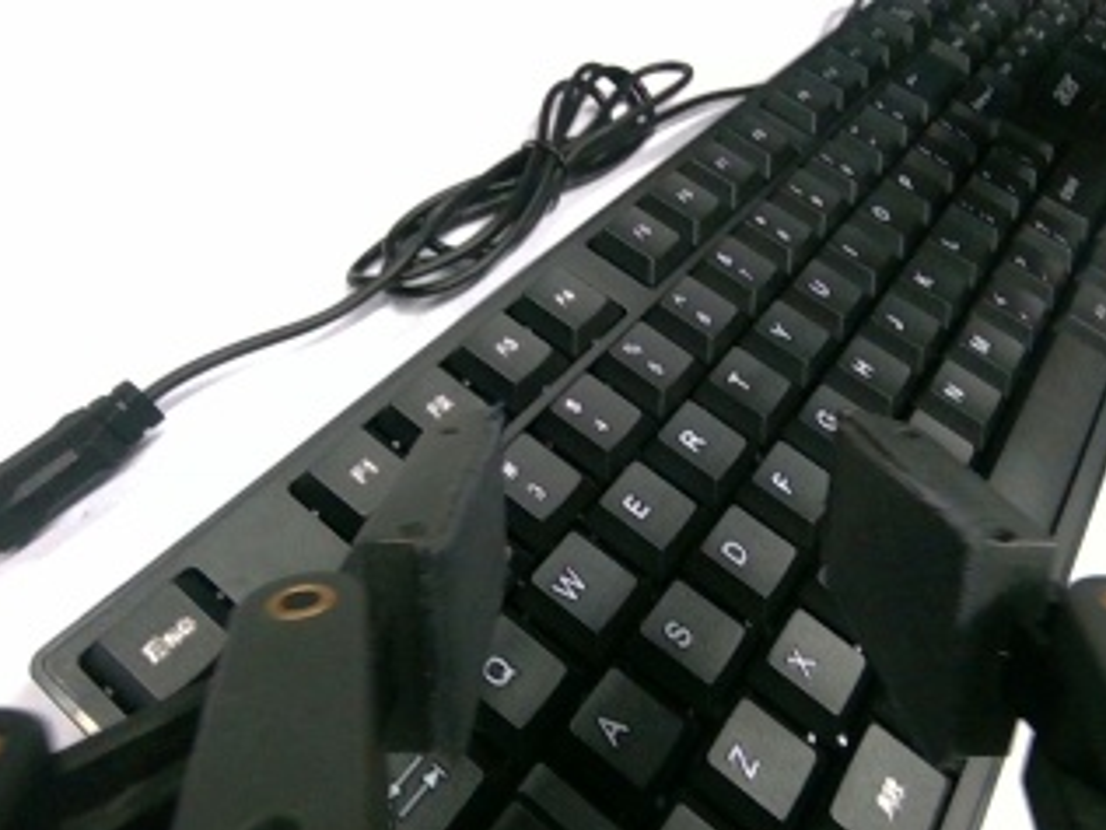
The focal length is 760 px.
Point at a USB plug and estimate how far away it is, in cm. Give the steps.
Pixel: (22, 492)
Endpoints: (7, 464), (49, 520)
Size in pixels = sqrt((49 - 7)^2 + (520 - 464)^2) = 70 px
Physical size: about 1.2 cm
Depth = focal length * physical size / size in pixels = 760 * 1.2 / 70 = 13.0 cm
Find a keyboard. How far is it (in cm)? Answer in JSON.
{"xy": [894, 253], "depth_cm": 19.1}
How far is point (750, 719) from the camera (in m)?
0.119
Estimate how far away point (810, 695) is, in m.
0.123
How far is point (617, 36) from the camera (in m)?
0.268
